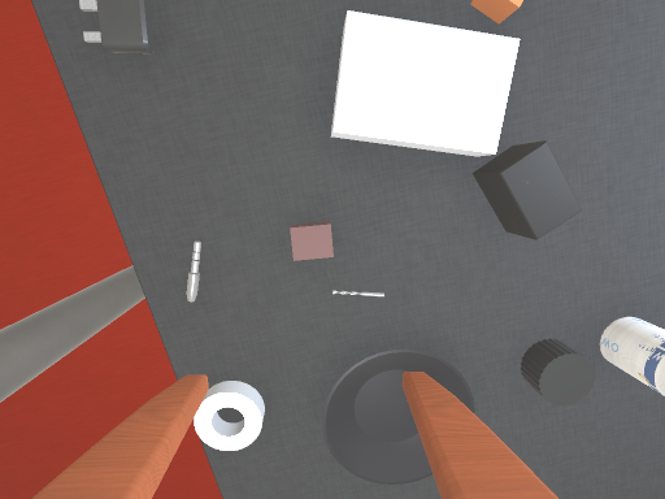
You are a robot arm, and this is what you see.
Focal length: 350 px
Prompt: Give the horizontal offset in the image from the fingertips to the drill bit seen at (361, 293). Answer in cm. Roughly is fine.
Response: I'd say 4 centimeters right.

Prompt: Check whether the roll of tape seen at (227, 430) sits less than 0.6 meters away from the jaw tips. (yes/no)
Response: yes

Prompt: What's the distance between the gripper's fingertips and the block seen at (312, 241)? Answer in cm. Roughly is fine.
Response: The block seen at (312, 241) is 19 centimeters away.

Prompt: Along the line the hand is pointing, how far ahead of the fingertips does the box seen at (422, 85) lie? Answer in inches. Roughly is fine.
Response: 7 inches.

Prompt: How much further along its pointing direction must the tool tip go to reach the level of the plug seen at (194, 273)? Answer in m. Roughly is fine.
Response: 0.21 meters along the approach axis.

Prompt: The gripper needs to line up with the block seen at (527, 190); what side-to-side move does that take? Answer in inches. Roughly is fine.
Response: Just about 7 inches right.

